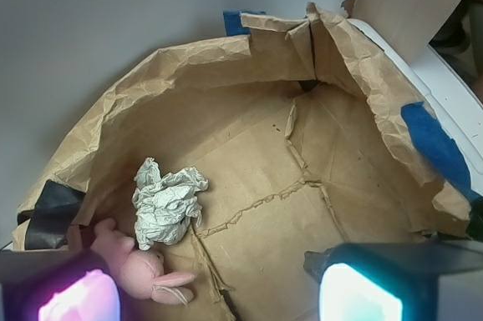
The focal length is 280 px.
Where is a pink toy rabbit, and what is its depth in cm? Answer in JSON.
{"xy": [144, 264], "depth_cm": 20.3}
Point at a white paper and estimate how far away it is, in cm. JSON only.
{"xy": [165, 201], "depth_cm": 19.9}
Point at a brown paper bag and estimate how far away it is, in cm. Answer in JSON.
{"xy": [232, 60], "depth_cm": 17.1}
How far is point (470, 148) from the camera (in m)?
0.22
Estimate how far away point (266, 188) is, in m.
0.23
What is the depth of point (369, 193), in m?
0.22
